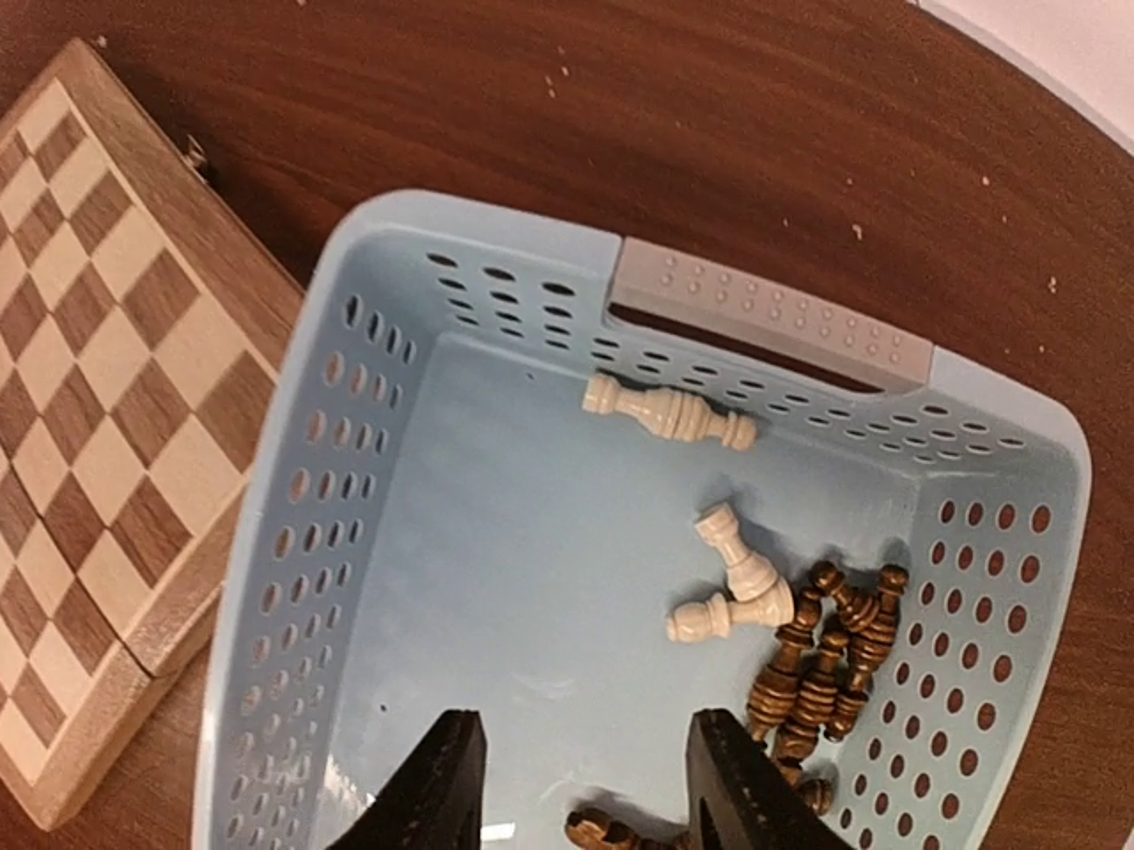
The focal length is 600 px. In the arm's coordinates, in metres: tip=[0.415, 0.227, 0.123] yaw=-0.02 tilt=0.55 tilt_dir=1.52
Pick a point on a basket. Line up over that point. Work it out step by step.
Basket: at (284, 533)
Where the gripper would land: (578, 622)
Error right in the image ≈ -0.072 m
Error up in the image ≈ 0.034 m
Image right, in the arm's axes = (cos(yaw), sin(yaw)) = (cos(-0.02), sin(-0.02)) = (1.000, -0.020)
Image up, in the arm's axes = (-sin(yaw), cos(yaw)) = (0.020, 1.000)
Move = error right × image right + error up × image up = -0.072 × (1.000, -0.020) + 0.034 × (0.020, 1.000) = (-0.071, 0.035) m
Goal = tip + move = (0.415, 0.227) + (-0.071, 0.035) = (0.344, 0.262) m
Distance to move = √((-0.071)² + 0.035²) = 0.079 m
Already lined up (within 0.02 m)? 0.079 ≥ 0.02, so no
